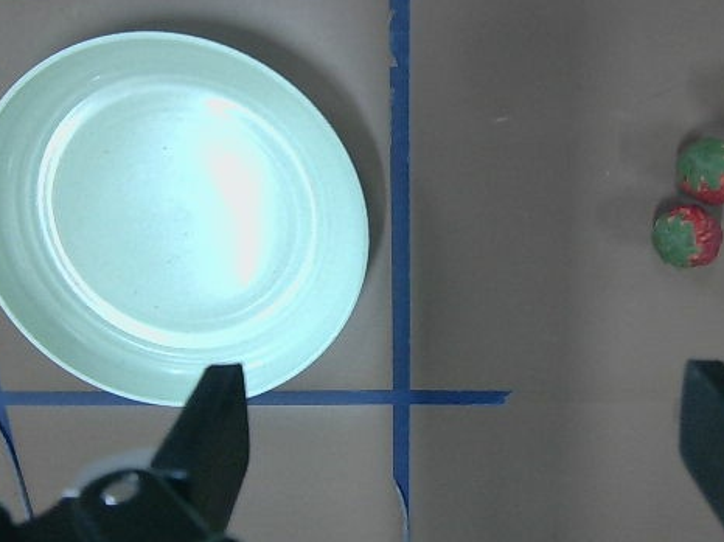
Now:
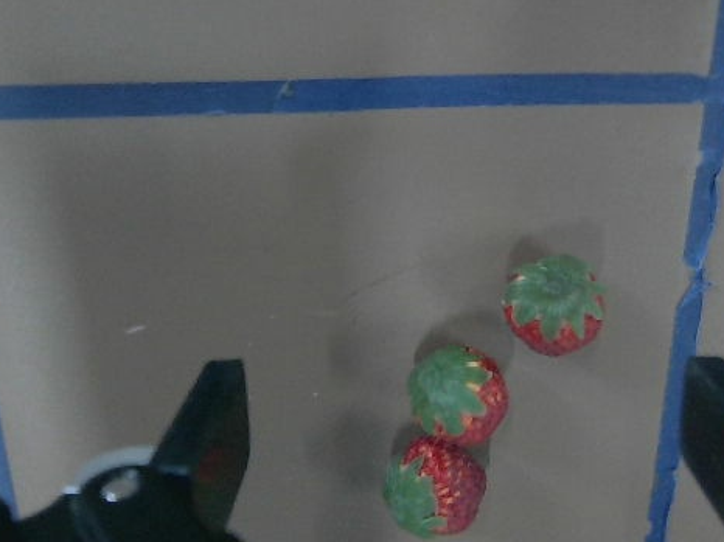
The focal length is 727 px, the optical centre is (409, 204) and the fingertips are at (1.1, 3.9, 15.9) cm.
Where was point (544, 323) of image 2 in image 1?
out of view
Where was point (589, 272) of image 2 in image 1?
out of view
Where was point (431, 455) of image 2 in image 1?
[689, 212]
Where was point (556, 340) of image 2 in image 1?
out of view
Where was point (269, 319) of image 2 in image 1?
[585, 118]
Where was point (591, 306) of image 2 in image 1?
out of view
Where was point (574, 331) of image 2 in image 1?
out of view
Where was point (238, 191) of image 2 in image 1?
[576, 27]
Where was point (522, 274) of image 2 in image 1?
out of view
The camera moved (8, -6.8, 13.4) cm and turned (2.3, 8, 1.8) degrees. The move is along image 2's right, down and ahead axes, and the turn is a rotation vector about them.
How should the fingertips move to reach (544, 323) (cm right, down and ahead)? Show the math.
Same point in image 1: out of view, so can't triangulate
Depth by eye: about 21.9 cm
Right of the camera = (x - centre x) * depth / focal length = (544 - 409) * 21.9 / 727 = 4.1 cm
Down from the camera = (y - centre y) * depth / focal length = (323 - 204) * 21.9 / 727 = 3.6 cm
From the fingertips = (right, down, depth) - fingertips = (4.1, 3.6, 21.9) - (1.1, 3.9, 15.9) = (3.0, -0.3, 6.0) cm
Between the fingers? no
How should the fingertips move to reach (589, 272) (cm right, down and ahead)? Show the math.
Same point in image 1: out of view, so can't triangulate
Depth by eye: about 22.6 cm
Right of the camera = (x - centre x) * depth / focal length = (589 - 409) * 22.6 / 727 = 5.6 cm
Down from the camera = (y - centre y) * depth / focal length = (272 - 204) * 22.6 / 727 = 2.1 cm
From the fingertips = (right, down, depth) - fingertips = (5.6, 2.1, 22.6) - (1.1, 3.9, 15.9) = (4.5, -1.8, 6.7) cm
Between the fingers? no
